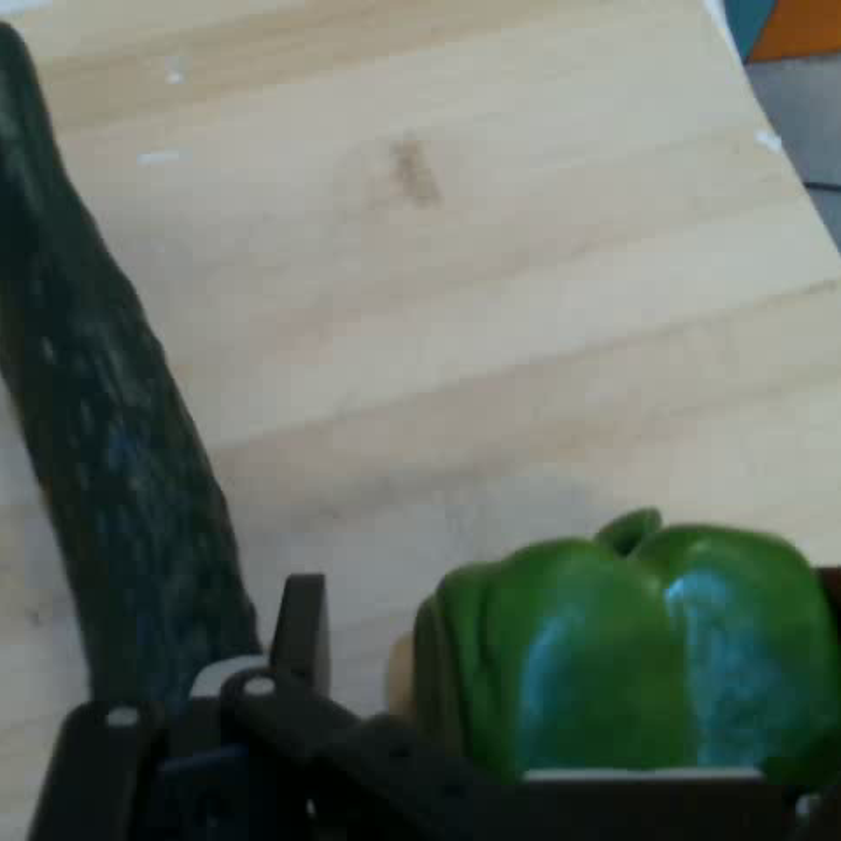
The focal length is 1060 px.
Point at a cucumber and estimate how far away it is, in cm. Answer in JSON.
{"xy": [113, 445], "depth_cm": 21.0}
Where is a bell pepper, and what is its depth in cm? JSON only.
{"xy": [643, 647], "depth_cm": 16.6}
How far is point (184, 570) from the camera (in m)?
0.202
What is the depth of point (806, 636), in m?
0.165
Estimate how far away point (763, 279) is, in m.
0.263
